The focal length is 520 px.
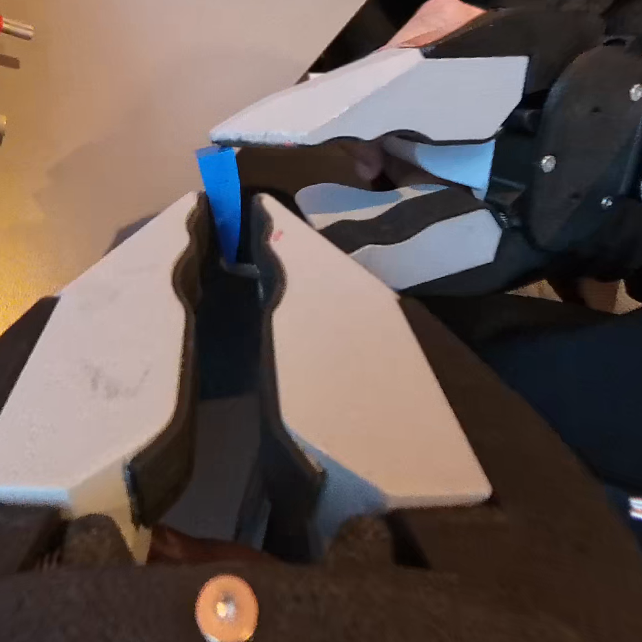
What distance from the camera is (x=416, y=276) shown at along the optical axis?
18.5cm

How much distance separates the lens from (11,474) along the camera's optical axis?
0.06 metres

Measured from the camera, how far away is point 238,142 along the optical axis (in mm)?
135

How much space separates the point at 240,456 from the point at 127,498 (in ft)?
0.45

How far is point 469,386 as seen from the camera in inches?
3.36

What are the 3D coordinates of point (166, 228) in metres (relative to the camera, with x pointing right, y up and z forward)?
(-0.034, 0.021, 0.108)

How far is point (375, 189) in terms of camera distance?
231 mm

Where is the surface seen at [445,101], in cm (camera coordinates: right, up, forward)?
(3.6, 6.7, 15.6)

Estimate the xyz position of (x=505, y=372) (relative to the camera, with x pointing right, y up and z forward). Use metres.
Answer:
(0.089, -0.022, 0.290)

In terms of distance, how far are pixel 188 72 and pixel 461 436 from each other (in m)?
0.20

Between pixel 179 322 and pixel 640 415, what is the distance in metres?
0.24

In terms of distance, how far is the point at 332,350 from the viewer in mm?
87

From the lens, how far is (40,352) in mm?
78

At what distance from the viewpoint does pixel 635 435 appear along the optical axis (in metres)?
0.27

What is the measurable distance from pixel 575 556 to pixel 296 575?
0.105 ft

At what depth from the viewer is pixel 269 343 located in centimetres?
8.7
